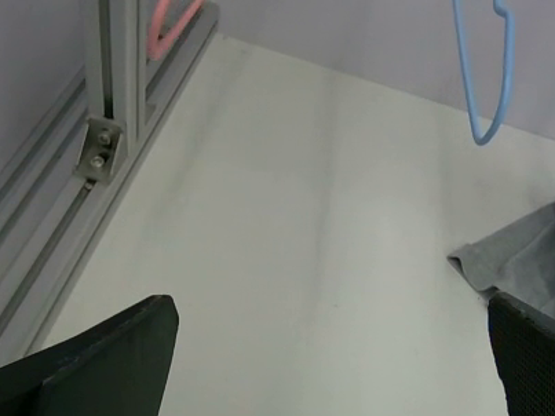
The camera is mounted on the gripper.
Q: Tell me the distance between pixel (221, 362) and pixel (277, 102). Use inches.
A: 14.5 inches
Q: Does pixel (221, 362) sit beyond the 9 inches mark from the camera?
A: yes
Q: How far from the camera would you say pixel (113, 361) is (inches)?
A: 4.4 inches
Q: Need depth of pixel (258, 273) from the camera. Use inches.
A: 20.3 inches
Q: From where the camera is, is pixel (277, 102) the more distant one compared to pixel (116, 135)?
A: yes
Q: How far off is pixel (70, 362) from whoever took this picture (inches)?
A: 3.9 inches
